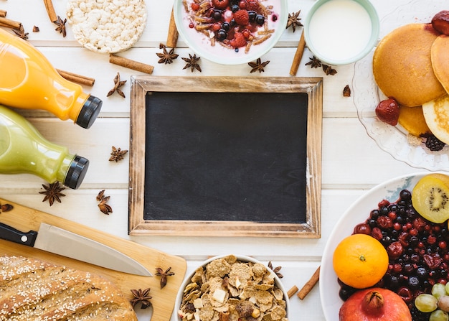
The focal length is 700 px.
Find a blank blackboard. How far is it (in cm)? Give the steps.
Pixel: (225, 156)
Edges: (130, 156), (320, 156)
Span in pixels = 320 - 130 = 190 px
Real span ≈ 23.7 cm
Distance from the camera = focal length · real span / span in pixels = 700 · 23.7 / 190 = 87.3 cm
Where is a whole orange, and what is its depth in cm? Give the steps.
Pixel: (360, 261)
Edges: (333, 253), (387, 268)
Span in pixels = √((387 - 333)² + (268 - 253)²) = 56 px
Real span ≈ 6.5 cm
Distance from the camera = focal length · real span / span in pixels = 700 · 6.5 / 56 = 81.2 cm
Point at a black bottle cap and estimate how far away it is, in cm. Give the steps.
Pixel: (76, 172)
Edges: (69, 187), (83, 157)
Span in pixels = √((83 - 69)² + (187 - 157)²) = 33 px
Real span ≈ 3.8 cm
Distance from the camera = focal length · real span / span in pixels = 700 · 3.8 / 33 = 80.6 cm
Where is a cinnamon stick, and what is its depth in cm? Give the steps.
Pixel: (298, 55)
Edges: (292, 75), (303, 31)
Span in pixels = √((303 - 292)² + (75 - 31)²) = 45 px
Real span ≈ 5.6 cm
Distance from the camera = focal length · real span / span in pixels = 700 · 5.6 / 45 = 87.1 cm
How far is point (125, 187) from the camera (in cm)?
88.2
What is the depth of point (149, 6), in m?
0.872
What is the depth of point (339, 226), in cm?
85.1
